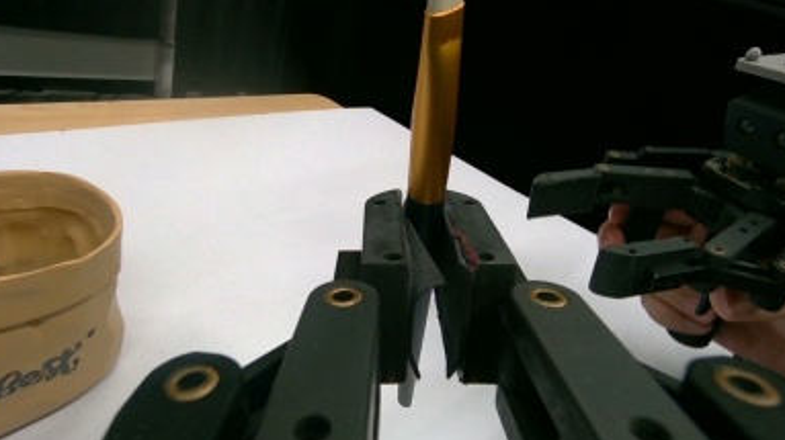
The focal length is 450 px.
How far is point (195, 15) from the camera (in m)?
1.694
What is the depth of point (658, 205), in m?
0.233
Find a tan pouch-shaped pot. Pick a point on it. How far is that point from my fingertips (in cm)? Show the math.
Where the fingertips would meet: pixel (413, 236), depth ≈ 11.4 cm
Tan pouch-shaped pot: pixel (31, 324), depth ≈ 14.7 cm
Forward = object depth - fingertip depth = 14.7 - 11.4 = 3.3 cm
Right of the fingertips ≈ -12.5 cm
Down from the fingertips ≈ 3.2 cm
Total distance = sqrt(forward^2 + right^2 + down^2) = sqrt(3.3^2 + (-12.5)^2 + 3.2^2) = 13.3 cm
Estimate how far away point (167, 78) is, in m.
1.663
